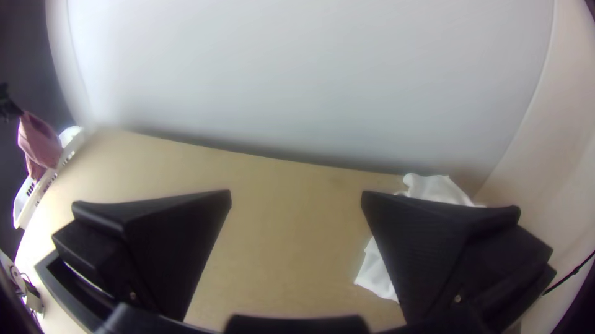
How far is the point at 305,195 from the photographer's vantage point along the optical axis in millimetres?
412

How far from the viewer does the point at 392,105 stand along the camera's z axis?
1.554ft

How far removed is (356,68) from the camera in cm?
43.4

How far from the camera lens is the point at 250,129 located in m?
0.593

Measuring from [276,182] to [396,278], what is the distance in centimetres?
37.8

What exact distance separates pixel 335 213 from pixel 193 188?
0.969ft

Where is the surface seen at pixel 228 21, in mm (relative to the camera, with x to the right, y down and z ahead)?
(-158, -273, 410)

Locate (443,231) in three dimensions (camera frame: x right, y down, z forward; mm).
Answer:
(43, 27, 48)

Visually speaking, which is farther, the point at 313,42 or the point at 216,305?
the point at 313,42

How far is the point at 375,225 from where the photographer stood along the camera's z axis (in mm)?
92

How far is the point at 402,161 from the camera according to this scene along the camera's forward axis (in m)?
0.577

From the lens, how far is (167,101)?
57.6cm

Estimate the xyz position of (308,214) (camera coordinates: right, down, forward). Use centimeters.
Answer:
(1.9, 13.4, 37.8)

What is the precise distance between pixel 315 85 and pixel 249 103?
0.590 feet

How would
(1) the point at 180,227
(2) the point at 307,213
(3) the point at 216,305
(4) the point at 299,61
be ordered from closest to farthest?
1. (1) the point at 180,227
2. (3) the point at 216,305
3. (2) the point at 307,213
4. (4) the point at 299,61

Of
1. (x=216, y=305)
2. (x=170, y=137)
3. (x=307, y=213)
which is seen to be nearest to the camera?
(x=216, y=305)

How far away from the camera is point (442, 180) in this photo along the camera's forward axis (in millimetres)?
383

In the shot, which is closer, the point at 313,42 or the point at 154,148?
the point at 313,42

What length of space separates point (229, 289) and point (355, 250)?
219 millimetres

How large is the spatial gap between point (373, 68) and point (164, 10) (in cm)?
55.1

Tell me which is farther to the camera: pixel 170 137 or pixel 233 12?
pixel 170 137

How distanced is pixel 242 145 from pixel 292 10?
413mm

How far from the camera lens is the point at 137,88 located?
0.563 meters
